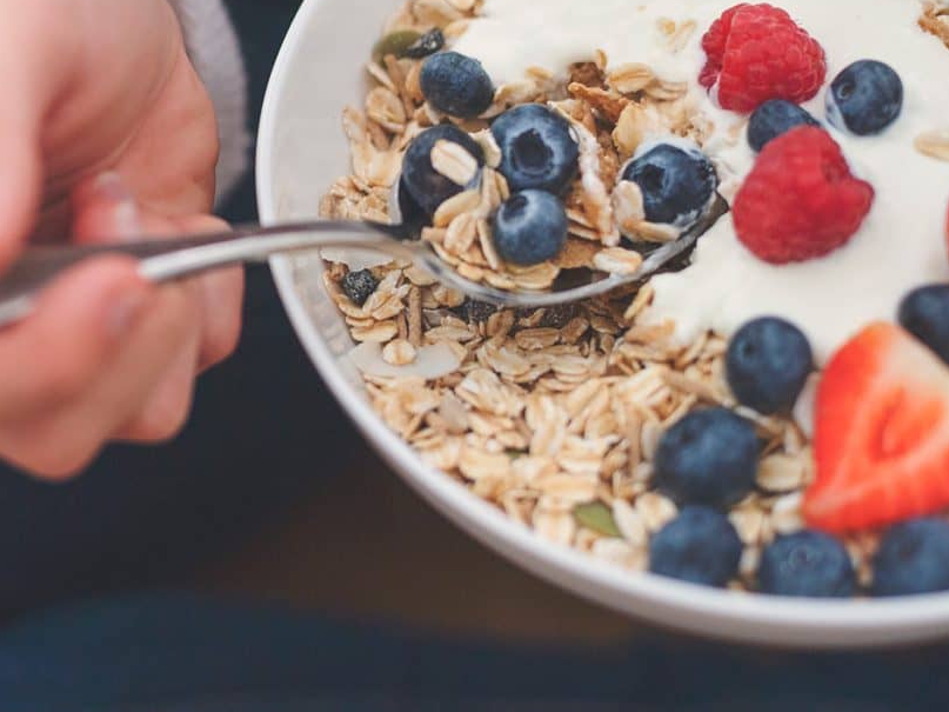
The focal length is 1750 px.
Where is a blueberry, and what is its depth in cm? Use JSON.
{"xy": [807, 567], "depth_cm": 29.0}
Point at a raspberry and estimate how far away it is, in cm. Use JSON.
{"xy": [800, 198], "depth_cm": 30.2}
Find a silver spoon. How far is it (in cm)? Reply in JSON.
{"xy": [154, 264], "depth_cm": 27.8}
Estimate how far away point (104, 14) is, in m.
0.320
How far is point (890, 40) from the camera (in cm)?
33.3
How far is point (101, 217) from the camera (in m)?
0.298
